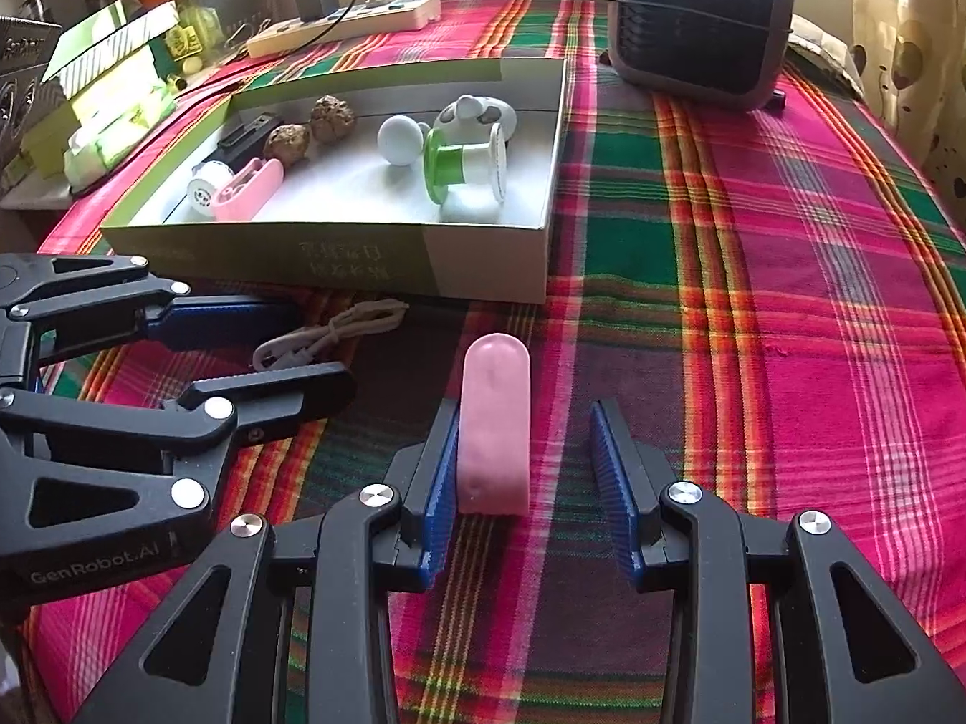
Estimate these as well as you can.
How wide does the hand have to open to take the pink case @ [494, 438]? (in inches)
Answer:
Approximately 0.7 inches.
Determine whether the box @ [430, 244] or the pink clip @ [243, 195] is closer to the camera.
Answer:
The box.
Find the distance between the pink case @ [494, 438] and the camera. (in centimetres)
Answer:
Approximately 10.2 centimetres.
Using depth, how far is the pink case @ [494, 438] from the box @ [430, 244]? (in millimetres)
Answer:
Approximately 65 millimetres.
